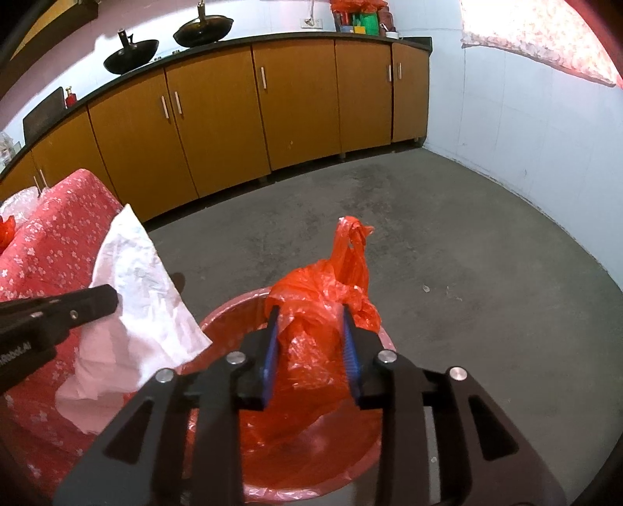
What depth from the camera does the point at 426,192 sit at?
1.023 m

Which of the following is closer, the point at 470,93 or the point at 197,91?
the point at 197,91

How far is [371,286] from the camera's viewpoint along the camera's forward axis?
0.662m

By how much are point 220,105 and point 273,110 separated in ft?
0.821

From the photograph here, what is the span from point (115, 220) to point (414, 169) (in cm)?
138.7

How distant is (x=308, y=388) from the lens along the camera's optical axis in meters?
0.100

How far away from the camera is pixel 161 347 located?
0.117m

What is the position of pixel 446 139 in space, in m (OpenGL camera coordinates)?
(0.922, 0.781, -1.295)

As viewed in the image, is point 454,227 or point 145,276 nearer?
point 145,276

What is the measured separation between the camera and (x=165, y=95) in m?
0.682

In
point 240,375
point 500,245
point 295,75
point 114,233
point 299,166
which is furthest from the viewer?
point 299,166

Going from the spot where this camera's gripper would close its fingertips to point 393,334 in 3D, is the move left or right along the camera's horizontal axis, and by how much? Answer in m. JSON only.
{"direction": "right", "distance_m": 0.203}

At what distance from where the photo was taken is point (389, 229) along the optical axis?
2.748ft

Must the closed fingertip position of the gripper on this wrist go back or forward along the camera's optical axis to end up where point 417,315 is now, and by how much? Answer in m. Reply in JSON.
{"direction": "forward", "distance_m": 0.442}

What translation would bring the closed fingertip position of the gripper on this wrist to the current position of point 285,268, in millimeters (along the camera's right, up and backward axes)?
(-80, -8, -624)

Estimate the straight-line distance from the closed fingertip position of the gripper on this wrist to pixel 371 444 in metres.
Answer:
0.173

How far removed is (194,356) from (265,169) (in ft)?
3.674

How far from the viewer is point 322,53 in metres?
0.848

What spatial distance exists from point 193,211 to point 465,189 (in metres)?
1.407

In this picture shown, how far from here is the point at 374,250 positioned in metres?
0.768

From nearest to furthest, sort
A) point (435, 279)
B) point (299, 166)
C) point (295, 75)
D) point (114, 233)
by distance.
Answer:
point (114, 233) → point (435, 279) → point (295, 75) → point (299, 166)

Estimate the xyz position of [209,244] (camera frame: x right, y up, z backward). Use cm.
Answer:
(-39.5, 3.8, -88.4)

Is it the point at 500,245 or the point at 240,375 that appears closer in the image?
the point at 240,375

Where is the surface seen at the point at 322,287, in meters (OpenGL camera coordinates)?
(0.006, -0.017, -0.120)

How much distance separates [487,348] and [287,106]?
3.966 feet

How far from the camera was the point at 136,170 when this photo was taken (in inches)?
31.58

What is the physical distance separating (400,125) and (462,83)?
542mm
